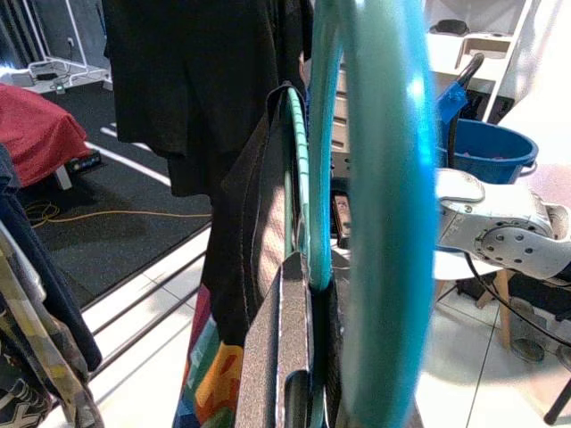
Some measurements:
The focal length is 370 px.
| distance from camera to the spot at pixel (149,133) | 81 cm |
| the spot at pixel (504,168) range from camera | 79 cm |
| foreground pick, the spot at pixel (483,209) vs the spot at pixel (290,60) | the spot at pixel (483,209) |
